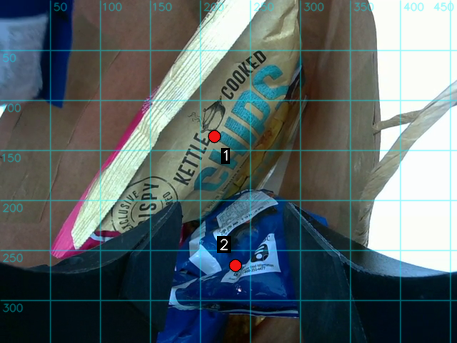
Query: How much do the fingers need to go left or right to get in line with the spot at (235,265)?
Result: 0.2 centimeters to the right.
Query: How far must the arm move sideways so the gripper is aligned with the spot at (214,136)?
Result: 1.2 centimeters to the left.
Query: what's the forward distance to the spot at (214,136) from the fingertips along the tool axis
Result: 5.5 centimeters.
